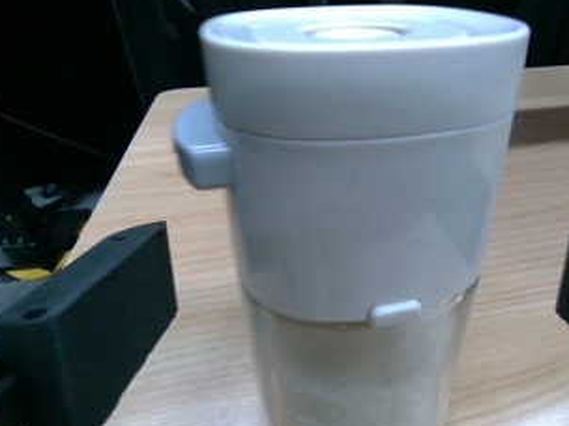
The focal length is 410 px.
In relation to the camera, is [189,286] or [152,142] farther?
[152,142]

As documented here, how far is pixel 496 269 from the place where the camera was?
22.1cm

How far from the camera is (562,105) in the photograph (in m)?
0.447

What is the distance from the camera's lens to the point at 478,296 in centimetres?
20.4

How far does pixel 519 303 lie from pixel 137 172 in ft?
0.968

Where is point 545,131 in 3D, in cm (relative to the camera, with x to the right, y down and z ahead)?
(26.2, -8.2, 38.3)

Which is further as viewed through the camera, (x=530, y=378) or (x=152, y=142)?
(x=152, y=142)

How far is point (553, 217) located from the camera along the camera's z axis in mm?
260

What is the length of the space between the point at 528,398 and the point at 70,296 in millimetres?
171

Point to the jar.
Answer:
(362, 221)

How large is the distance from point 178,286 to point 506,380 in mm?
166

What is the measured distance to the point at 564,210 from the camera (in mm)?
266

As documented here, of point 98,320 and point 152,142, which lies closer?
point 98,320

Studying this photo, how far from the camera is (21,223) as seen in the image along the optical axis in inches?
45.20

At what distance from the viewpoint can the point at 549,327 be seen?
0.183 metres

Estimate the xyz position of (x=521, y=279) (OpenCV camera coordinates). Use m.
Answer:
(0.131, 0.037, 0.212)

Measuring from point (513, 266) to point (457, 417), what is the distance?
10.7 cm

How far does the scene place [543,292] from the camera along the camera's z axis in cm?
20.3
